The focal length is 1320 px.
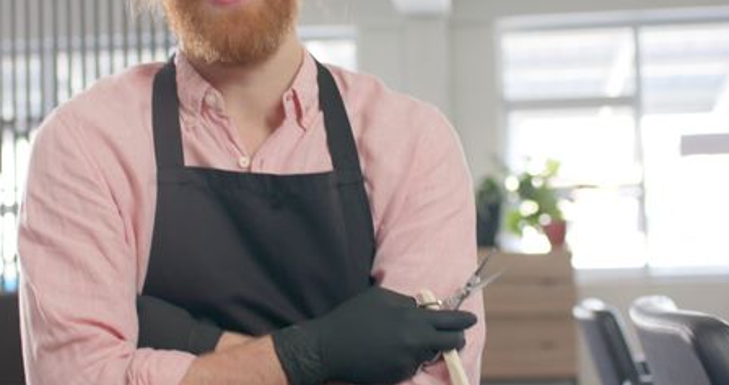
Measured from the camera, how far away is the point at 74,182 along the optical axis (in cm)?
138

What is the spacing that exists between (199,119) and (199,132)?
0.01 metres

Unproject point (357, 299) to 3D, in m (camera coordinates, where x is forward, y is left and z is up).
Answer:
(1.36, 0.01, -0.11)

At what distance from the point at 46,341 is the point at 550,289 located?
25.5 ft

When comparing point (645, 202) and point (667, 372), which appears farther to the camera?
point (645, 202)

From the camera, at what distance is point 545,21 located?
392 inches

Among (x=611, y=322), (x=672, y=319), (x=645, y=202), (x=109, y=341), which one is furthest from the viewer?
(x=645, y=202)

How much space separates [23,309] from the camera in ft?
4.59

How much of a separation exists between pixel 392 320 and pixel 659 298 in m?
2.26

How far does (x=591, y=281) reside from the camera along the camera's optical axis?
32.1 ft

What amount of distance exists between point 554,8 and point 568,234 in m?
1.71

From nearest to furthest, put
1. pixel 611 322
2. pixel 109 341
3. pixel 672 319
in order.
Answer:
pixel 109 341, pixel 672 319, pixel 611 322

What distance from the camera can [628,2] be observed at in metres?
9.68

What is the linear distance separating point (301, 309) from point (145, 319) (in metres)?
0.17

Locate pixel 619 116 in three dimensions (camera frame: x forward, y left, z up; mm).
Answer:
(10002, -1924, 579)

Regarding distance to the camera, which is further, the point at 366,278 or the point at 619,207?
the point at 619,207

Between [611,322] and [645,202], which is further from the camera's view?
[645,202]

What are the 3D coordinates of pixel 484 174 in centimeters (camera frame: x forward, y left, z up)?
(997, -90, 14)

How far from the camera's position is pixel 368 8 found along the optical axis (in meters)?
9.82

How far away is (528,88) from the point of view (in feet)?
33.1

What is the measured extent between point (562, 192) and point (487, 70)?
108 centimetres

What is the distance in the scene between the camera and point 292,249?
1416mm

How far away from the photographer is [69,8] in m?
8.62
